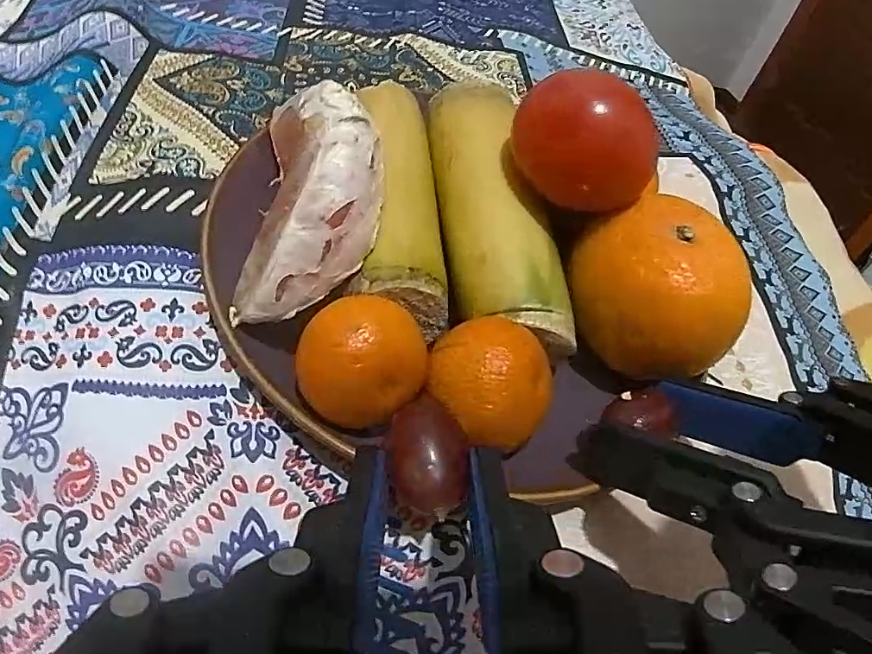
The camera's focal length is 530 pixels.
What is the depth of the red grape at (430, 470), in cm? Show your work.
Physical size ≈ 3.0 cm
Edges: (418, 397), (439, 522)
Size in pixels = √((439 - 418)² + (522 - 397)²) = 127 px
Distance = focal length × physical size / size in pixels = 530 × 3.0 / 127 = 12.5 cm
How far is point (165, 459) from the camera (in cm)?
13.1
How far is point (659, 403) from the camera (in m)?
0.145
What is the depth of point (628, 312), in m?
0.155
